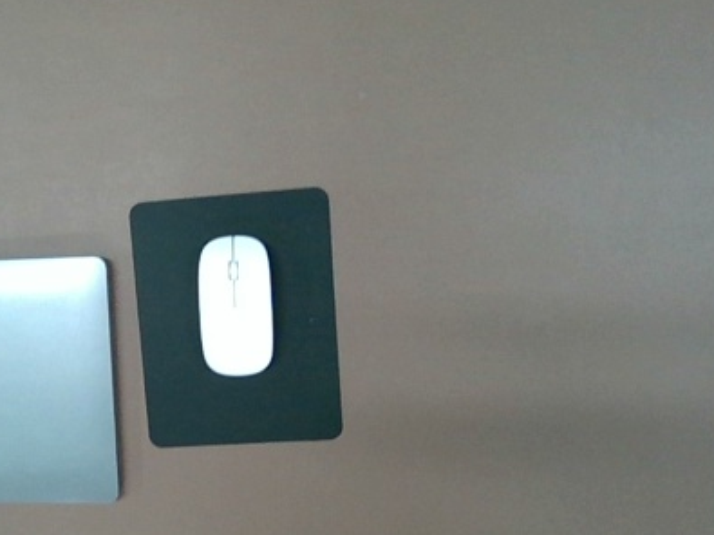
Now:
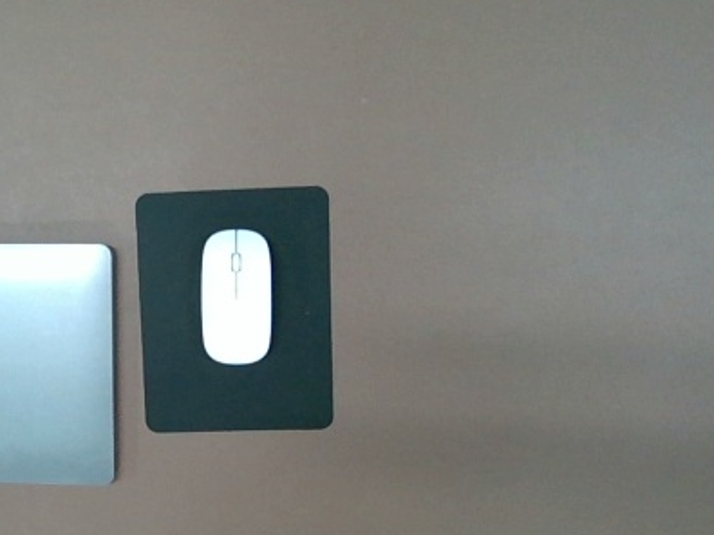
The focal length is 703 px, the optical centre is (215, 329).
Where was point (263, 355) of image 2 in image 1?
[265, 365]
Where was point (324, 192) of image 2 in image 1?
[324, 193]
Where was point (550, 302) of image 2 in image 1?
[569, 299]
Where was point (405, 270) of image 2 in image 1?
[413, 271]
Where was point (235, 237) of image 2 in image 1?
[232, 244]
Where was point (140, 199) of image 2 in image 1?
[134, 209]
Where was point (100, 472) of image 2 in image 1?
[104, 490]
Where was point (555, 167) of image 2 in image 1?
[570, 155]
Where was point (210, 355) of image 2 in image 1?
[211, 367]
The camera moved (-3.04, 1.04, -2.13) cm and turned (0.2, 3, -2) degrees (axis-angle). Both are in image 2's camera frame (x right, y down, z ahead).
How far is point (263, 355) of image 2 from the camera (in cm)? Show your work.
In image 1: (265, 365)
Lens distortion: small
Without the rotation = (265, 365) rotated by (-0.2, -3, 2) degrees = (227, 368)
Shift in x = 227 - 263 = -36 px
Pixels from centre = 227 - 215 = 12 px
Depth = (focal length * move right - pixels from centre * move ahead) / shift = (703 * (-3.04) - 12 * (-2.13)) / (-36) = (-2137.12 - (-25.56)) / (-36) = -2111.56 / (-36) = 58.7 cm
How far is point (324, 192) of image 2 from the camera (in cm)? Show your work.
In image 1: (324, 193)
Lens distortion: small
Without the rotation = (324, 193) rotated by (-0.2, -3, 2) degrees = (291, 200)
Shift in x = 291 - 324 = -33 px
Pixels from centre = 291 - 215 = 76 px
Depth = (focal length * move right - pixels from centre * move ahead) / shift = (703 * (-3.04) - 76 * (-2.13)) / (-33) = (-2137.12 - (-161.88)) / (-33) = -1975.24 / (-33) = 59.9 cm
